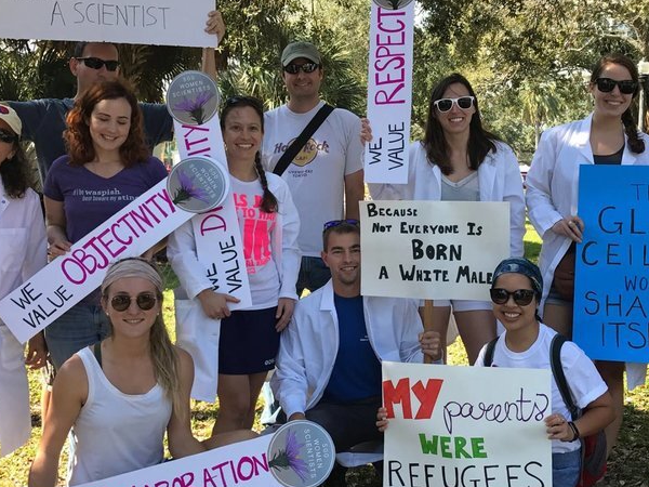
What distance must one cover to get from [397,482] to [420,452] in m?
0.17

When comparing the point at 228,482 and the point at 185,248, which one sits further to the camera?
the point at 185,248

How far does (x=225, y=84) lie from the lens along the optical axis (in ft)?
58.1

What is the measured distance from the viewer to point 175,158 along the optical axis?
3.99 m

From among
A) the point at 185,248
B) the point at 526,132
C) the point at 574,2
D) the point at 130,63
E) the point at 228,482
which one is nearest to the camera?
the point at 228,482

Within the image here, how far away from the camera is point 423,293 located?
12.9 feet

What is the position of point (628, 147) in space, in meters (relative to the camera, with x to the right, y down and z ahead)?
(1.57, -0.50, 4.04)

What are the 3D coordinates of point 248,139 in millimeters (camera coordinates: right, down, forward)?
(-368, -509, 3949)

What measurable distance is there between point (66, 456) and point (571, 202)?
3701 millimetres

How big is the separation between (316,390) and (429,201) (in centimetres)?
111

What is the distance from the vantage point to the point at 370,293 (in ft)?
13.1

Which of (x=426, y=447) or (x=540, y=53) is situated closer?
(x=426, y=447)

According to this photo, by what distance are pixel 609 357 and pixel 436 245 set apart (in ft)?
3.46

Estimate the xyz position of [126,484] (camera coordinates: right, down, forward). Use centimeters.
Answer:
(-78, 96, 326)

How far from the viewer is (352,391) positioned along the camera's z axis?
13.5ft

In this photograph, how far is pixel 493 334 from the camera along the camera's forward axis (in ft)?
13.6

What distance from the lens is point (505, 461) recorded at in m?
3.46

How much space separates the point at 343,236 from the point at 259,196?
0.47 metres

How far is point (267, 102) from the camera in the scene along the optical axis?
66.8 ft

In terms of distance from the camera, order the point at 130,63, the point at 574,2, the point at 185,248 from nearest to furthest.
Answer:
the point at 185,248 → the point at 130,63 → the point at 574,2

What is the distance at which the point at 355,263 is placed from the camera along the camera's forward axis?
13.4 ft

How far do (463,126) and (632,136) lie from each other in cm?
89

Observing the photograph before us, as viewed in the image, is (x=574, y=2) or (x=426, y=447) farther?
(x=574, y=2)
